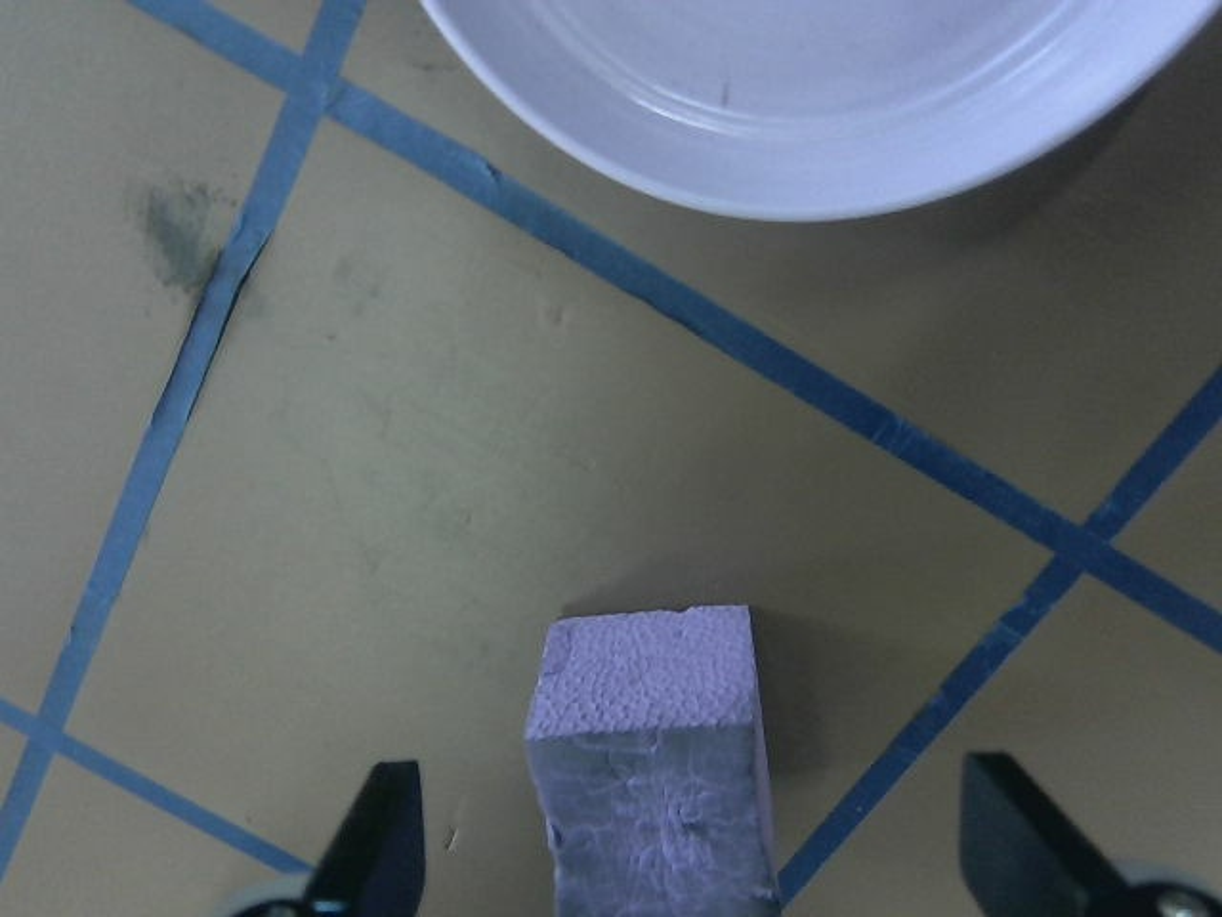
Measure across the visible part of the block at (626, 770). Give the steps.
Actual size ≈ 5.5 cm
Opposite edges: (533, 779), (763, 758)
Size in the image = √((763 − 533)² + (779 − 758)²) = 231 px
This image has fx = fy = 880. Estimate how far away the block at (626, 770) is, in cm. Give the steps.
Depth = focal length × actual size ÷ size in the image = 880 × 5.5 ÷ 231 = 21.0 cm
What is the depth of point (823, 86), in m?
0.209
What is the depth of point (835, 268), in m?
0.225
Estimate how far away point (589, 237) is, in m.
0.229
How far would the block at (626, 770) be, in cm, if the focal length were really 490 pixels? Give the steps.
Depth = focal length × actual size ÷ size in the image = 490 × 5.5 ÷ 231 = 11.7 cm
